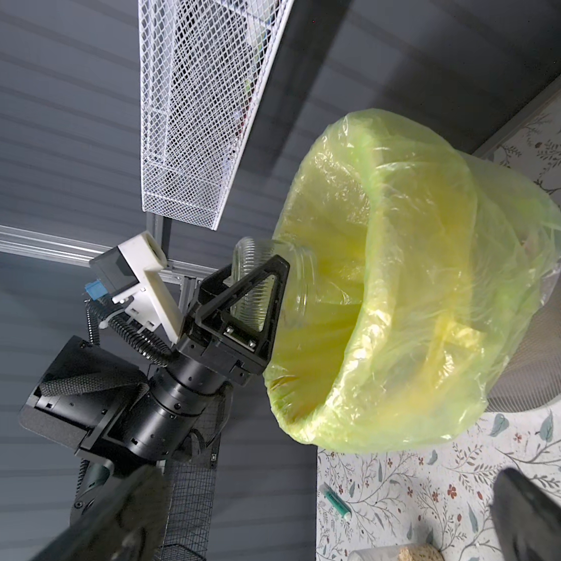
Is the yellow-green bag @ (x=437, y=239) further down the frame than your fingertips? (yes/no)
no

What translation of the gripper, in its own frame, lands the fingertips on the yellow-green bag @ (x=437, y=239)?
right by 6.1 cm, then up by 2.7 cm, then forward by 13.0 cm

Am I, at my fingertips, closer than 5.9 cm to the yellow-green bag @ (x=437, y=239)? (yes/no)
no

